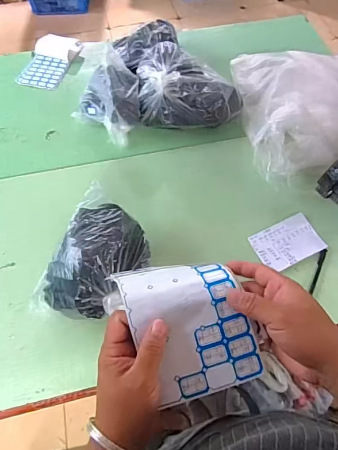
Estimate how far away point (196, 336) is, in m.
0.351
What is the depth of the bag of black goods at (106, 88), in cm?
98.8
